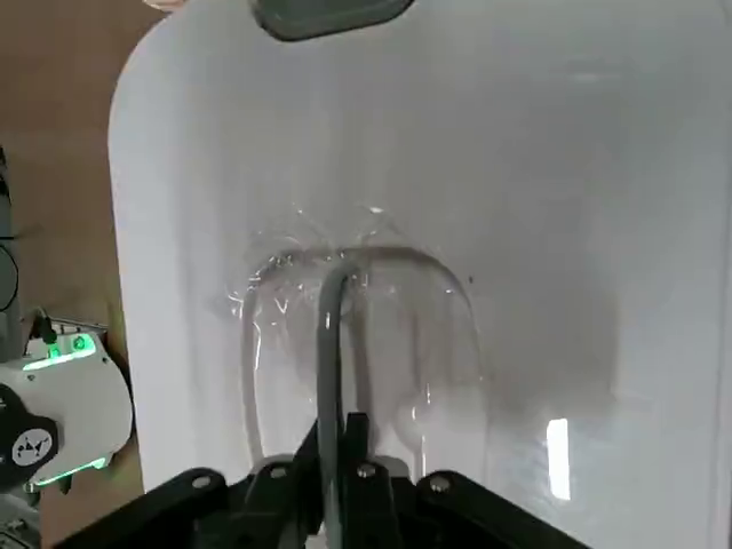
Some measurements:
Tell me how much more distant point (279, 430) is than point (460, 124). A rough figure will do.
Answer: That's about 4 centimeters.
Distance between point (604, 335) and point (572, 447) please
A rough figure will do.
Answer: Close to 4 centimeters.
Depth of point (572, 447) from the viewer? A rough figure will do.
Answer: Approximately 15 centimeters.
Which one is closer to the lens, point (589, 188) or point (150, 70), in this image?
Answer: Point (589, 188).
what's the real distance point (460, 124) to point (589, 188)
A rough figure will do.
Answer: The distance is about 5 centimeters.
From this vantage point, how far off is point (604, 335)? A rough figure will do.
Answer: Estimated at 14 centimeters.
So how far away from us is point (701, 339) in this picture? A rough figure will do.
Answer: About 14 centimeters from the camera.
